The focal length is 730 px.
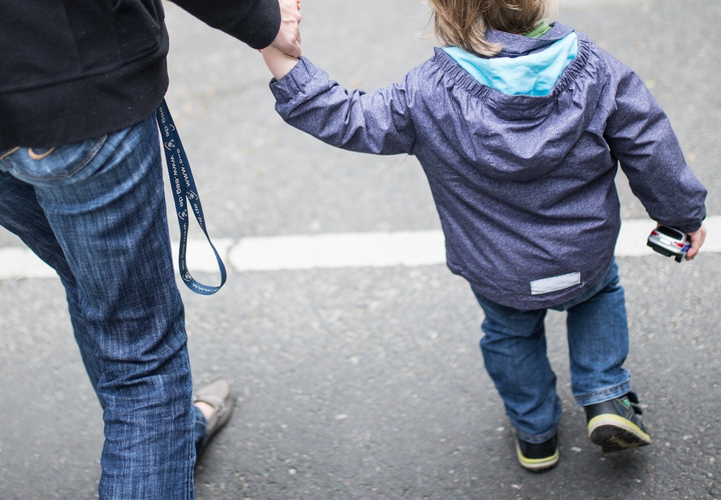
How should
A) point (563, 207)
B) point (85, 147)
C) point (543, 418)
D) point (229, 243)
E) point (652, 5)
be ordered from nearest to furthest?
1. point (85, 147)
2. point (563, 207)
3. point (543, 418)
4. point (229, 243)
5. point (652, 5)

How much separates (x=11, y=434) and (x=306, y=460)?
3.38 ft

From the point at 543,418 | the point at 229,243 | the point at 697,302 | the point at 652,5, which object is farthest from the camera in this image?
the point at 652,5

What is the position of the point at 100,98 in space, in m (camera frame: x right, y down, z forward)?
(-0.49, -0.28, 1.36)

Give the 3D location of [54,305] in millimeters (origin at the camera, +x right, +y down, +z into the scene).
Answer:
(-1285, 233, 3045)

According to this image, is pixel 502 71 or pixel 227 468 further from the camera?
pixel 227 468

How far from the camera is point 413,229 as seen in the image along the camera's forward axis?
10.6 feet

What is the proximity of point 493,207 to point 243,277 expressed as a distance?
1571 millimetres

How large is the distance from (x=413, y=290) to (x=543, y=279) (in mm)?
1127

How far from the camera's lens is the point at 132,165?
56.4 inches

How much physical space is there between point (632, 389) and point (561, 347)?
29 centimetres

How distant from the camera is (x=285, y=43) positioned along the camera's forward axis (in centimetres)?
166

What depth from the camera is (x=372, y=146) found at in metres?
1.74

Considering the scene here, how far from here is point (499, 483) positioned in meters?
2.11

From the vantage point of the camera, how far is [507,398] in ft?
6.92

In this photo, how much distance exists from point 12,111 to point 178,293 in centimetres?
54

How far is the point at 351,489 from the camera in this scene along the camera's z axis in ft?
7.02

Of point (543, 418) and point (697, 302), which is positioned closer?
point (543, 418)

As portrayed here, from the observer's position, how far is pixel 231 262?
10.4 ft

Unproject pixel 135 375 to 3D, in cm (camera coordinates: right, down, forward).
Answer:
(-49, 27, 157)

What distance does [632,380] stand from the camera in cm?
238

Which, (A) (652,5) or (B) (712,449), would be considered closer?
(B) (712,449)

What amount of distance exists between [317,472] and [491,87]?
1.27 m
